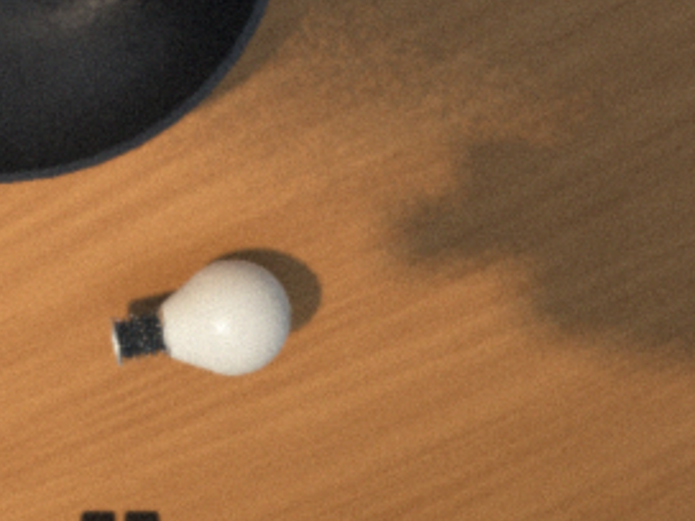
Query: The bulb at (213, 320) is how far from the camera?
[a] 142 mm [b] 300 mm
Result: [b] 300 mm
Query: Depth estimate for the surface at (438, 305), please.
[a] 780 mm [b] 368 mm [c] 3515 mm [d] 1656 mm
Result: [b] 368 mm
Query: For the surface at (601, 325) and the surface at (540, 128), how much farther from the camera is the first?
[a] 23 mm [b] 40 mm [c] 70 mm
Result: [c] 70 mm
